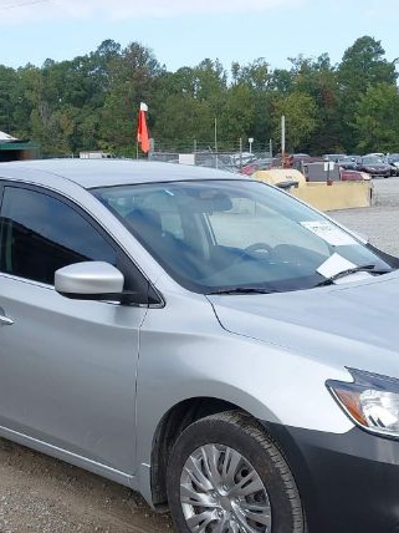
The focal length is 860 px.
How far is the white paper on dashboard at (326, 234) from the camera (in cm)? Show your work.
Edge pixels: (307, 220), (353, 245)
True size ~ 27.8 cm
Size in the image = sqrt((353 - 307)**2 + (245 - 220)**2) = 52 px
Distance = focal length * true size / size in the image = 860 * 27.8 / 52 = 459.8 cm
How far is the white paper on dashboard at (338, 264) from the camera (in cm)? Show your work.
Edge pixels: (325, 278), (346, 258)
True size ~ 14.2 cm
Size in the image = sqrt((346 - 325)**2 + (278 - 258)**2) = 29 px
Distance = focal length * true size / size in the image = 860 * 14.2 / 29 = 421.1 cm
